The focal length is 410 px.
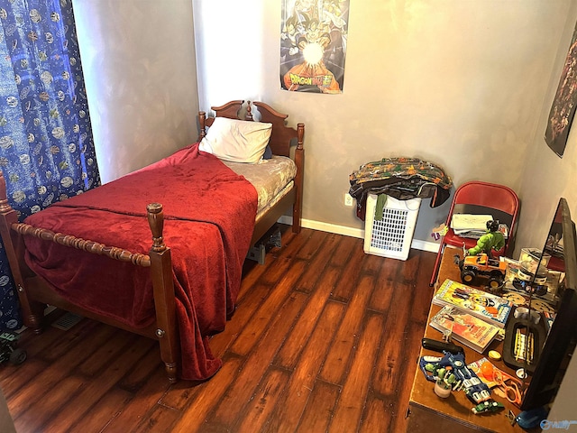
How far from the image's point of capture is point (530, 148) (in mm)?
2695

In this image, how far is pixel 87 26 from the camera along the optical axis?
248 centimetres

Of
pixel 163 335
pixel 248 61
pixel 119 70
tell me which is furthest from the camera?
pixel 248 61

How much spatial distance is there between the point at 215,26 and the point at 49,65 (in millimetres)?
1496

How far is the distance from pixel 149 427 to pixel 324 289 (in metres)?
1.36

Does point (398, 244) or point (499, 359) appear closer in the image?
point (499, 359)

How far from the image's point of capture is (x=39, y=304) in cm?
220

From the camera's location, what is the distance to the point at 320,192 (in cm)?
347

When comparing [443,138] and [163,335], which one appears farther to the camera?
[443,138]

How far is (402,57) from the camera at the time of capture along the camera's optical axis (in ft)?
9.38

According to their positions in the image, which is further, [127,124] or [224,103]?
[224,103]

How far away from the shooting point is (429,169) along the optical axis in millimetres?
2836

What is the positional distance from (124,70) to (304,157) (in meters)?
1.48

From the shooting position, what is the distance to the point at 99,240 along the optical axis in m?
1.91

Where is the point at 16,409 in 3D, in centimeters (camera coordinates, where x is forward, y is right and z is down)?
(181, -120, 86)

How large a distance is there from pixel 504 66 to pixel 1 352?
3.32 metres

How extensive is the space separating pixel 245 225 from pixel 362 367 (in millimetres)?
1019

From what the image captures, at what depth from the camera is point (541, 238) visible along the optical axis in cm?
194

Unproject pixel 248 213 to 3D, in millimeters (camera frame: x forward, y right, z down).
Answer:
(2471, -243, -19)

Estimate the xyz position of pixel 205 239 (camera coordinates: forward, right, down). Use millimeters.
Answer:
(2035, -416, 115)

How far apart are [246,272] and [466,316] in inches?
63.7

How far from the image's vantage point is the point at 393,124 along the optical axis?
3.05 m

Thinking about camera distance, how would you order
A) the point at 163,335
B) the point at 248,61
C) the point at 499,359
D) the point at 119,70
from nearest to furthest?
the point at 499,359 → the point at 163,335 → the point at 119,70 → the point at 248,61
